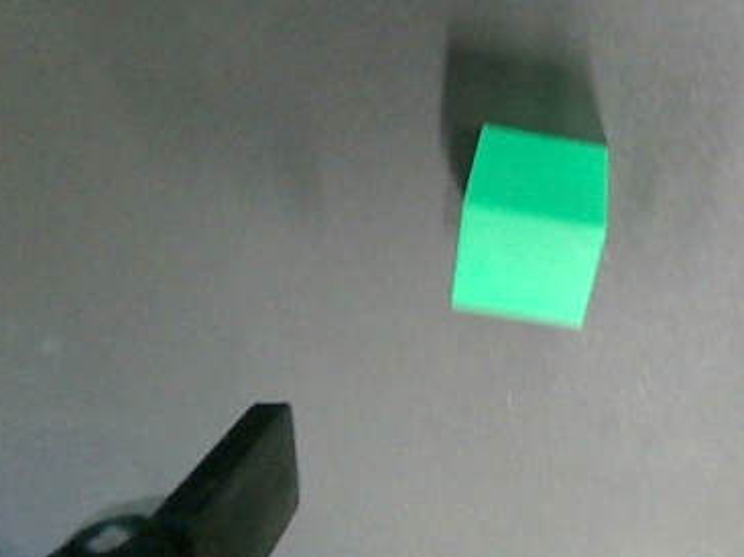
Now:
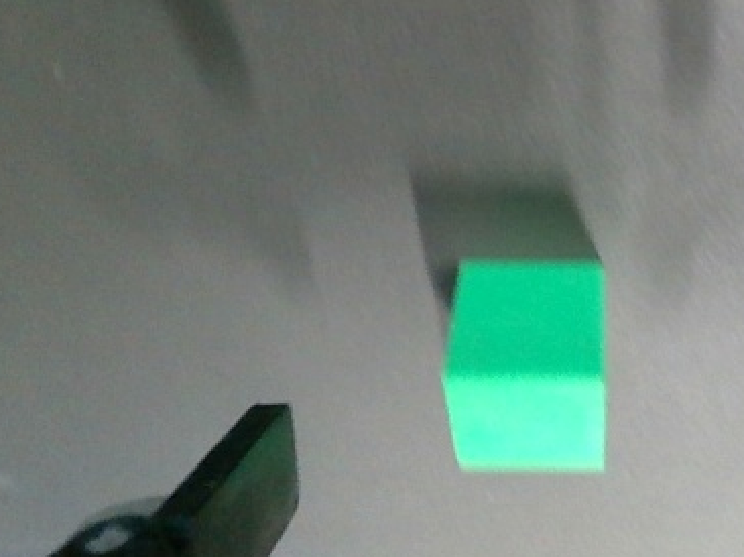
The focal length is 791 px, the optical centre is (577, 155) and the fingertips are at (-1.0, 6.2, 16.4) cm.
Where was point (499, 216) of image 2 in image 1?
[517, 90]
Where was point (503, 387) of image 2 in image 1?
[510, 224]
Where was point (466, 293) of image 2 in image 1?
[484, 151]
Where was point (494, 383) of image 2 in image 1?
[503, 218]
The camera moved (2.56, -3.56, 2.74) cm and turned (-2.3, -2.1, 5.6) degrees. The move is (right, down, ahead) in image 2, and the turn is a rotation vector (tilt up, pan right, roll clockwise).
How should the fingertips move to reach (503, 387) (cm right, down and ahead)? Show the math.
Same point in image 1: (510, 224)
Lens distortion: small
Without the rotation = (510, 224) rotated by (2.3, 2.1, -5.6) degrees = (545, 197)
Parallax in y = 197 - 387 = -190 px
Pixels from centre = 197 - 155 = 42 px
Depth = (focal length * move down - pixels from centre * move ahead) / parallax = (791 * (-3.56) - 42 * 2.74) / (-190) = (-2815.96 - 115.08) / (-190) = -2931.04 / (-190) = 15.4 cm
Right of the camera = (x - centre x) * depth / focal length = (503 - 577) * 15.4 / 791 = -1.4 cm
Down from the camera = (y - centre y) * depth / focal length = (387 - 155) * 15.4 / 791 = 4.5 cm
From the fingertips = (right, down, depth) - fingertips = (-1.4, 4.5, 15.4) - (-1.0, 6.2, 16.4) = (-0.4, -1.7, -1.0) cm
Between the fingers? maybe
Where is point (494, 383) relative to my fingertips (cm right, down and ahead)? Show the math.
Same point in image 1: (503, 218)
Lens distortion: small
Without the rotation = (503, 218) rotated by (2.3, 2.1, -5.6) degrees = (537, 192)
Parallax in y = 192 - 383 = -191 px
Pixels from centre = 192 - 155 = 37 px
Depth = (focal length * move down - pixels from centre * move ahead) / parallax = (791 * (-3.56) - 37 * 2.74) / (-191) = (-2815.96 - 101.38) / (-191) = -2917.34 / (-191) = 15.3 cm
Right of the camera = (x - centre x) * depth / focal length = (494 - 577) * 15.3 / 791 = -1.6 cm
Down from the camera = (y - centre y) * depth / focal length = (383 - 155) * 15.3 / 791 = 4.4 cm
From the fingertips = (right, down, depth) - fingertips = (-1.6, 4.4, 15.3) - (-1.0, 6.2, 16.4) = (-0.6, -1.8, -1.1) cm
Between the fingers? no
